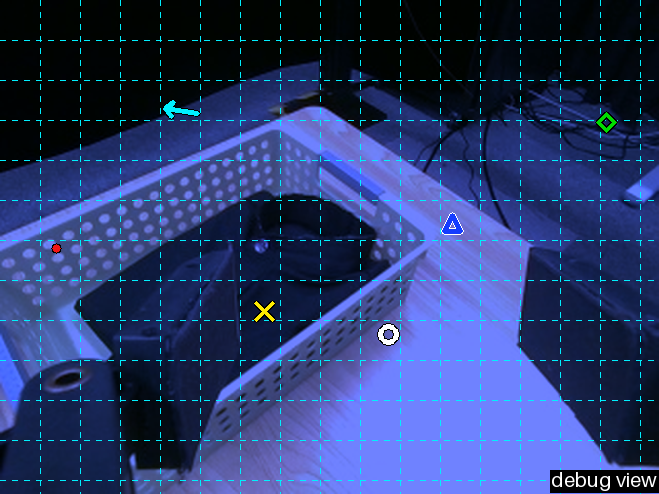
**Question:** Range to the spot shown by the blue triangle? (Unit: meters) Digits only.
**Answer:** 0.482

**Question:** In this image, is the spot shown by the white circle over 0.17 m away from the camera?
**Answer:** yep

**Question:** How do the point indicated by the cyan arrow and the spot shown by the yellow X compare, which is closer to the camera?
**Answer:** spot shown by the yellow X

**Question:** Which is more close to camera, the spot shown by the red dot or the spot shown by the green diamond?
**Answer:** spot shown by the red dot

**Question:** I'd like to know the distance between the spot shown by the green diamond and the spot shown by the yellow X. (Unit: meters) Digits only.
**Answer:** 2.039

